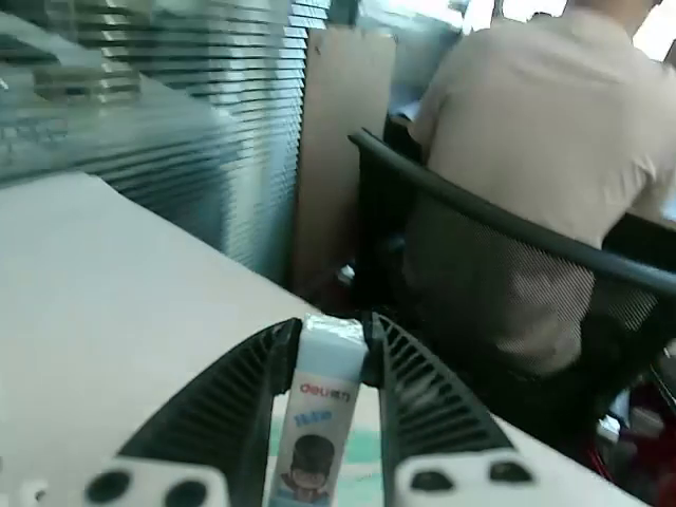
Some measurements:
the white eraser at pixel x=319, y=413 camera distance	5 inches
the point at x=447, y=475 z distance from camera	3 inches
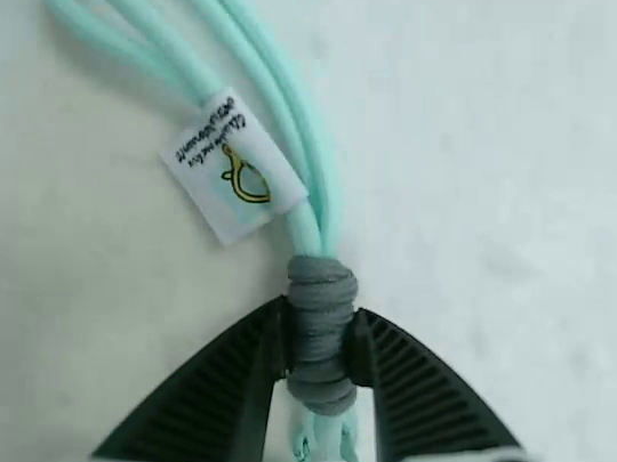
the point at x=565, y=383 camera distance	6 inches
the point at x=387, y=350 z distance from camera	4 inches
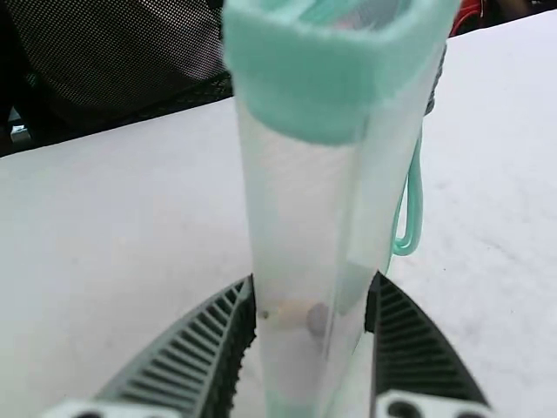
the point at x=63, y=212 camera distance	14 inches
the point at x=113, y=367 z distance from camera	10 inches
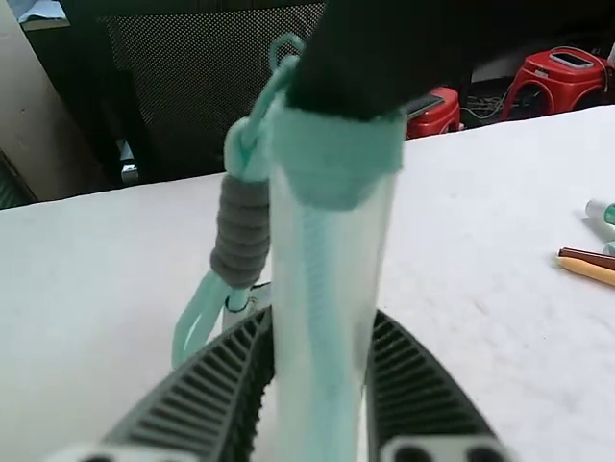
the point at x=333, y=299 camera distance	4 inches
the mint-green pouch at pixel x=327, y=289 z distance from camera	4 inches
